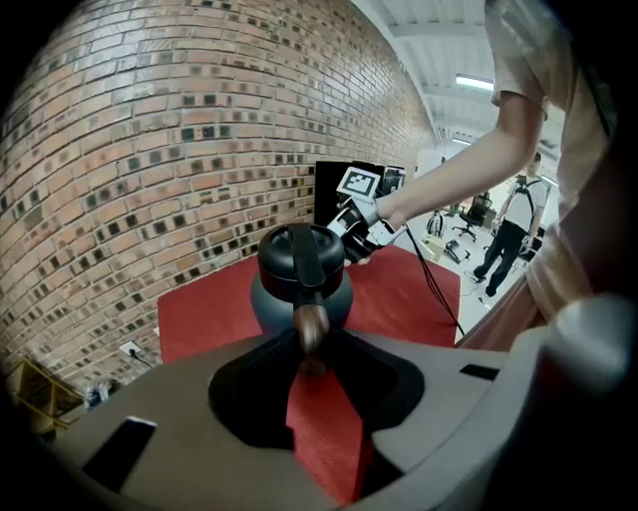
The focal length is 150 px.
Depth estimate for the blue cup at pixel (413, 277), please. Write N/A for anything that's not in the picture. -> N/A
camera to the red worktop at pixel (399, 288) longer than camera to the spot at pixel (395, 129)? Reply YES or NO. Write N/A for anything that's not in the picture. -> NO
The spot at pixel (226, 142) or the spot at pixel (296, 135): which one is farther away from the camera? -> the spot at pixel (296, 135)
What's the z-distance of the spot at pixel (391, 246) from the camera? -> 23.7 in
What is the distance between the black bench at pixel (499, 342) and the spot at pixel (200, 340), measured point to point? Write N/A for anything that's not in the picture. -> N/A
